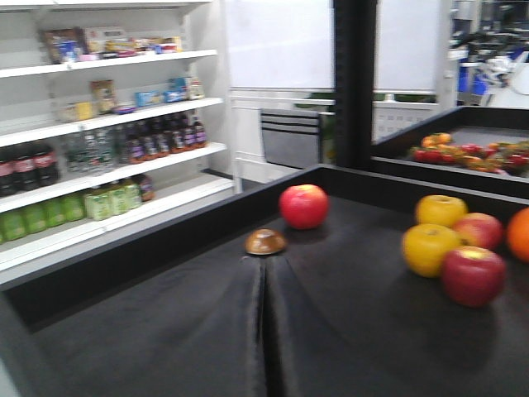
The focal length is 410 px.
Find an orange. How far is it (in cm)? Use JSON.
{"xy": [517, 237], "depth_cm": 64.5}
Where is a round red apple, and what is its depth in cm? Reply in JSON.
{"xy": [303, 203], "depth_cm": 80.4}
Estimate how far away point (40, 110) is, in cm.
232.4
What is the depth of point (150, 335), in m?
0.600
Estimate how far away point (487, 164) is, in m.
1.063
